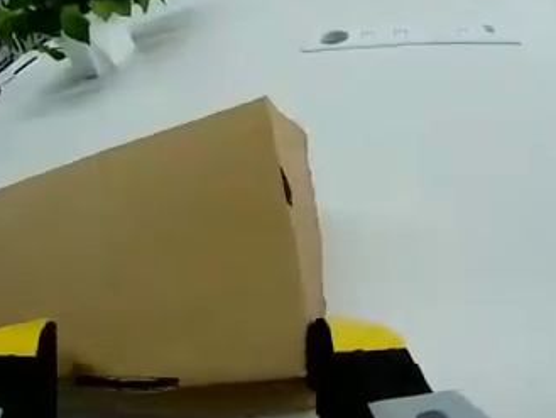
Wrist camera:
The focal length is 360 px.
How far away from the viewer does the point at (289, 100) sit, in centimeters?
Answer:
About 35.8 cm.
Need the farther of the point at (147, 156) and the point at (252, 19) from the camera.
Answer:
The more distant is the point at (252, 19).
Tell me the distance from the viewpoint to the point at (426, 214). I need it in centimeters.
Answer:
Somewhere near 22.9 cm.
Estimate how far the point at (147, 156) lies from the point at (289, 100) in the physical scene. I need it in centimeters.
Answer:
It's about 21.9 cm.
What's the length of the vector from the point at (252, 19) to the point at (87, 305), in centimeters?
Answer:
Close to 56.8 cm.
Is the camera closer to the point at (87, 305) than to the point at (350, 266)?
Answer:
yep
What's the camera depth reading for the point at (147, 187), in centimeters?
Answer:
About 15.7 cm.
